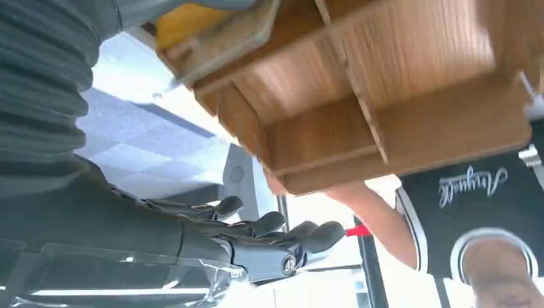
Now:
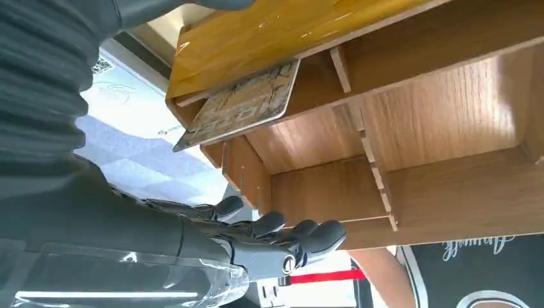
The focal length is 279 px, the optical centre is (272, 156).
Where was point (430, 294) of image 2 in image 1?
[429, 238]
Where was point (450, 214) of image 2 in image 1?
[435, 141]
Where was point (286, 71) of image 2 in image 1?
[267, 3]
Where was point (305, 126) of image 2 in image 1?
[292, 70]
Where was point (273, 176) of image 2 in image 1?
[269, 126]
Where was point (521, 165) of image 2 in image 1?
[500, 86]
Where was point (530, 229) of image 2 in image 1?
[507, 143]
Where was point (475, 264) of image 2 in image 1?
[470, 206]
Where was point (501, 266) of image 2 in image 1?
[495, 205]
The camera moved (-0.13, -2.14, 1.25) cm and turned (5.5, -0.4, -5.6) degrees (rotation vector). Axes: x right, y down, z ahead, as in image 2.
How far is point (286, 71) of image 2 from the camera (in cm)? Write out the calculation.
In image 1: (267, 3)
Lens distortion: small
With the camera's turn undone = (267, 3) rotated by (-5.5, 0.4, 5.6) degrees = (282, 36)
Disparity in y = 36 - 71 = -35 px
Pixels from centre = 36 - 156 = -120 px
Depth = (focal length * move down - pixels from centre * move ahead) / disparity = (279 * (-2.14) - (-120) * 1.25) / (-35) = (-597.06 - (-150)) / (-35) = -447.06 / (-35) = 12.8 cm
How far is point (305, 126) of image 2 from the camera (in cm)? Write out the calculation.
In image 1: (292, 70)
Lens distortion: small
With the camera's turn undone = (292, 70) rotated by (-5.5, 0.4, 5.6) degrees = (300, 101)
Disparity in y = 101 - 126 = -25 px
Pixels from centre = 101 - 156 = -55 px
Depth = (focal length * move down - pixels from centre * move ahead) / disparity = (279 * (-2.14) - (-55) * 1.25) / (-25) = (-597.06 - (-68.75)) / (-25) = -528.31 / (-25) = 21.1 cm
